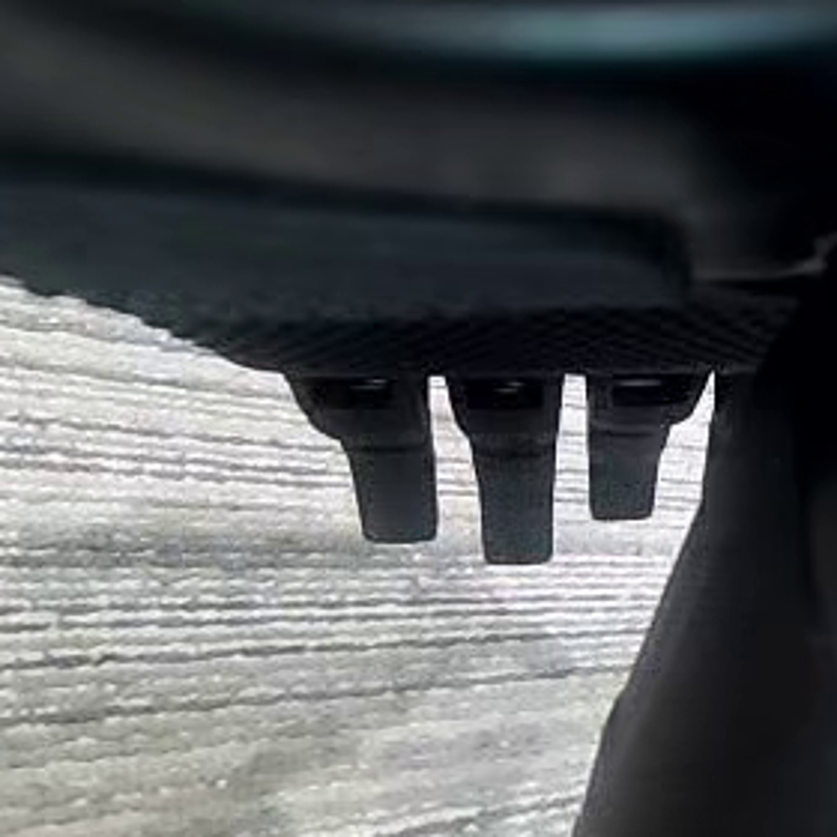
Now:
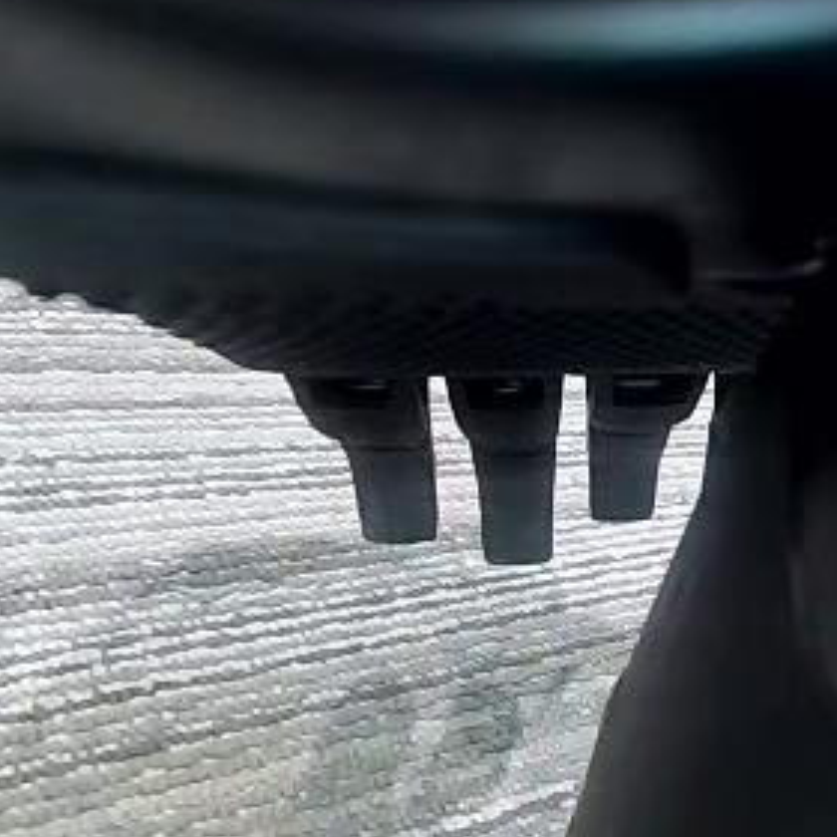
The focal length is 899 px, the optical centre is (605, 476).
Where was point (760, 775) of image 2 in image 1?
on the gripper
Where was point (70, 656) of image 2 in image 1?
[28, 615]
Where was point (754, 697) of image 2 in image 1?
on the gripper
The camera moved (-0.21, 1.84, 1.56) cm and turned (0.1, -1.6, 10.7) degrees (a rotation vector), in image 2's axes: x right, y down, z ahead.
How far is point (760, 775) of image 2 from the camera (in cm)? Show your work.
Same point in image 1: it moves with the camera, so can't triangulate
Depth by eye ≈ 7.0 cm
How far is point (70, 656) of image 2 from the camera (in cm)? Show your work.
Same point in image 1: (28, 615)
Lens distortion: small
With the camera's turn undone = (28, 615) rotated by (-0.1, 1.6, -10.7) degrees = (98, 715)
Disparity in y = 715 − 656 = 59 px
Pixels from centre = 715 − 476 = 239 px
Depth = (focal length × move down − pixels from centre × move ahead) ÷ disparity = (899 × 1.84 − 239 × 1.56) ÷ 59 = (1654.16 − 372.84) ÷ 59 = 1281.32 ÷ 59 = 21.7 cm
